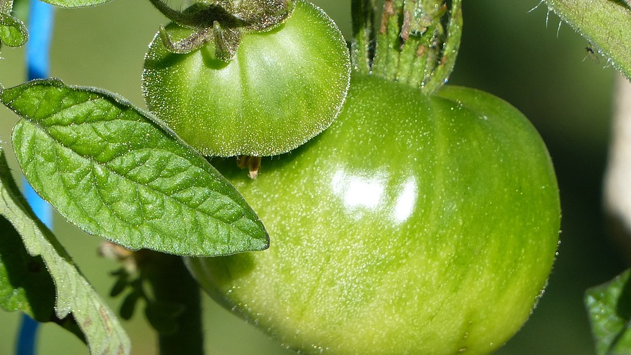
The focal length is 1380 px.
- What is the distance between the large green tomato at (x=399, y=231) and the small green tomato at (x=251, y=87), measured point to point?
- 4.1 centimeters
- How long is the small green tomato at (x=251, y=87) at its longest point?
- 3.3 centimeters
